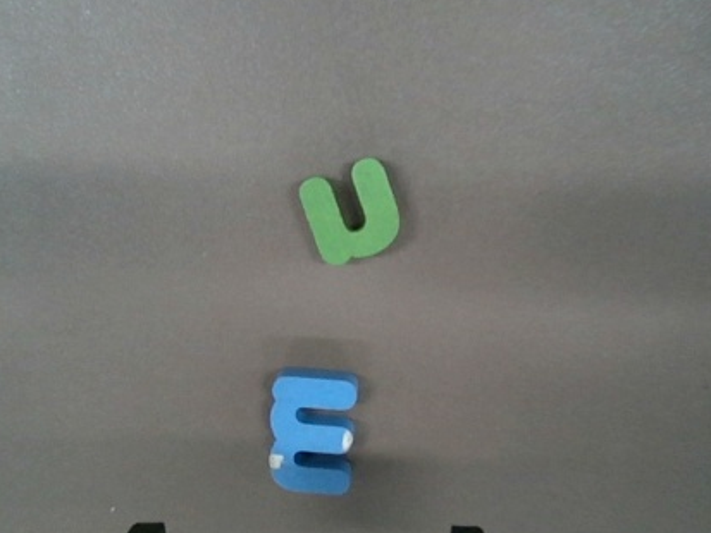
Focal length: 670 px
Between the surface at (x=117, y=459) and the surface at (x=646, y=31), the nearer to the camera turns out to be the surface at (x=646, y=31).
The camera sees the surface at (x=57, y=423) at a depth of 197 millimeters.
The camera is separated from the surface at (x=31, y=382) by 195 millimeters.
